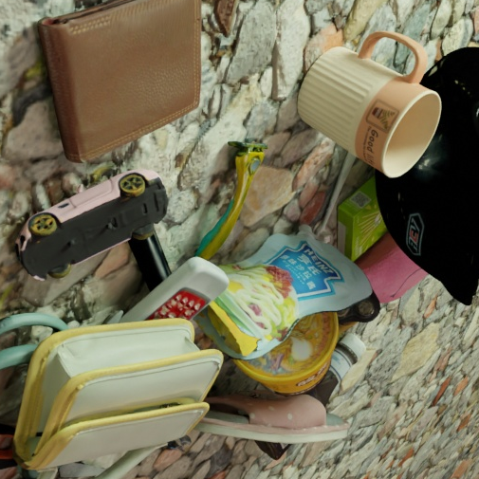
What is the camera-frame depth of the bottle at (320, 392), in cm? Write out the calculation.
Edges: (361, 339), (266, 455)
True size across the view: about 20.0 cm
Apparent size = sqrt((361 - 266)^2 + (455 - 339)^2) = 150 px
Focal length: about 870 px
Depth = focal length * true size / apparent size = 870 * 20.0 / 150 = 116.0 cm
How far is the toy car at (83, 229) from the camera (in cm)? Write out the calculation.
Edges: (15, 244), (160, 244)
True size across the view: about 10.8 cm
Apparent size = 160 - 15 = 145 px
Depth = focal length * true size / apparent size = 870 * 10.8 / 145 = 64.8 cm
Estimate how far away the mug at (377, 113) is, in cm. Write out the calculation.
Edges: (317, 57), (434, 135)
True size across the view: about 12.6 cm
Apparent size = sqrt((434 - 317)^2 + (135 - 57)^2) = 141 px
Depth = focal length * true size / apparent size = 870 * 12.6 / 141 = 77.7 cm
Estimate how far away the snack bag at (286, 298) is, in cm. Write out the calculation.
Edges: (197, 321), (358, 266)
True size across the view: about 16.7 cm
Apparent size = sqrt((358 - 197)^2 + (321 - 266)^2) = 170 px
Depth = focal length * true size / apparent size = 870 * 16.7 / 170 = 85.5 cm
